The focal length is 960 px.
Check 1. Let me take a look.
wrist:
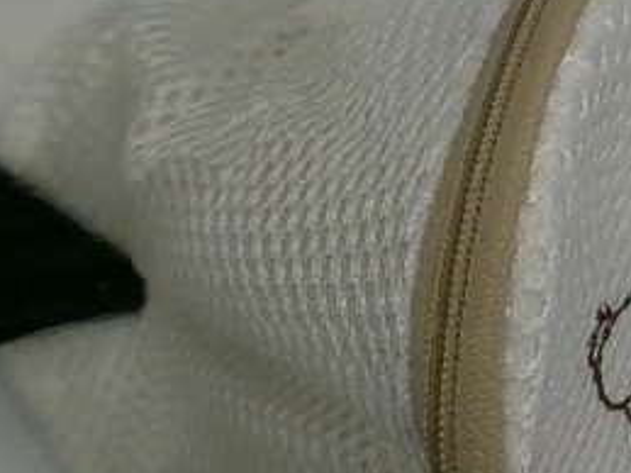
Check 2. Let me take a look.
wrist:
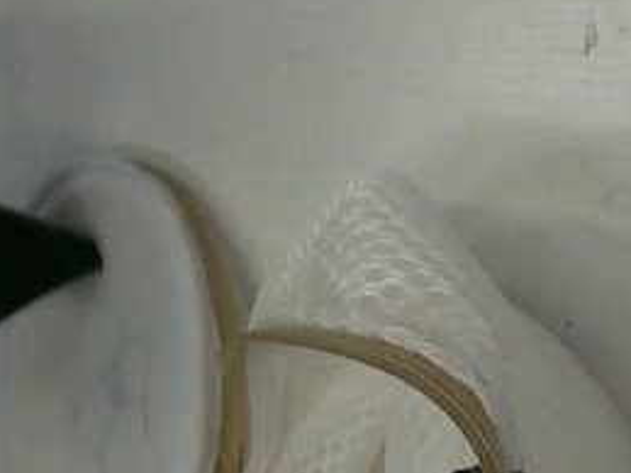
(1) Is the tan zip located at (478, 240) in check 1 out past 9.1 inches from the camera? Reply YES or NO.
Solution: NO
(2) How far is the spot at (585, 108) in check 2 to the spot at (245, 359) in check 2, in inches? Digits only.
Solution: 5.1
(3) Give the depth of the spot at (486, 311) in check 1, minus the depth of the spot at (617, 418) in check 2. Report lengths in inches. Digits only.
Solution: -4.3
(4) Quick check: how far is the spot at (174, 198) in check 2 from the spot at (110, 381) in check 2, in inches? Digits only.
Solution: 2.7
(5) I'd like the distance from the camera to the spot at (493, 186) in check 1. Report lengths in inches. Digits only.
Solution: 4.2
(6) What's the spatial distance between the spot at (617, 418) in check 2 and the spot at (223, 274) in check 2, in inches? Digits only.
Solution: 5.6
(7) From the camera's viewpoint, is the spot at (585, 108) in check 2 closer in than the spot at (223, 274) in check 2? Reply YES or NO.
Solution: YES
